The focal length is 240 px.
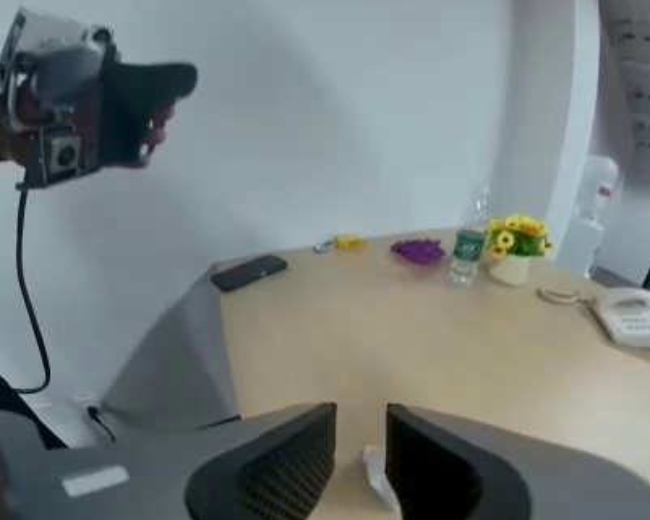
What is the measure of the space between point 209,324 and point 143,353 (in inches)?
8.90

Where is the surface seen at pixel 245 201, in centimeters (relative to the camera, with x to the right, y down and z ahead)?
(-20.3, -14.9, 62.1)

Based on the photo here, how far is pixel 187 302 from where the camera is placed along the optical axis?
0.640m

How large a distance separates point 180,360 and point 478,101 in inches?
56.12

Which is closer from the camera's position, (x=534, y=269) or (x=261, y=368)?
(x=261, y=368)

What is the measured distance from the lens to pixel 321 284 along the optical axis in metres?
0.520

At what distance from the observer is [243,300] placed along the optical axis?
0.466 meters

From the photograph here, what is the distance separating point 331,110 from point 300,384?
649mm

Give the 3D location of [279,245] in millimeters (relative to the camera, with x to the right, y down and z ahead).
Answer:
(-129, -42, 702)

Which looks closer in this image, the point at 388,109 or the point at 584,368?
the point at 584,368

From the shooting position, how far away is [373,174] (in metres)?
0.739

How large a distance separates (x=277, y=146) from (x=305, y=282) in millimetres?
351

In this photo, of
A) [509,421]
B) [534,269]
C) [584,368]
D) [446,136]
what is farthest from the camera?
[446,136]

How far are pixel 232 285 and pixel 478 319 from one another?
49.2cm

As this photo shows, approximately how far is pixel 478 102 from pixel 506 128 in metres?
0.261

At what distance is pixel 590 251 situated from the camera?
1087mm

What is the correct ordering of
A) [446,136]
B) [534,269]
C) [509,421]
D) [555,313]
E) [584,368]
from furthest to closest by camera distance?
[446,136], [534,269], [555,313], [584,368], [509,421]

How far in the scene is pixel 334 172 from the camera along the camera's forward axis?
2.256 feet

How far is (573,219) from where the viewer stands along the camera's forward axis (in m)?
1.130

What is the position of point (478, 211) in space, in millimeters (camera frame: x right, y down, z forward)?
(326, -113, 460)

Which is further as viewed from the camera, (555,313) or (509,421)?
(555,313)

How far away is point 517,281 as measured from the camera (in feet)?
1.614

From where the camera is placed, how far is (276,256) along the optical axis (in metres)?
0.620
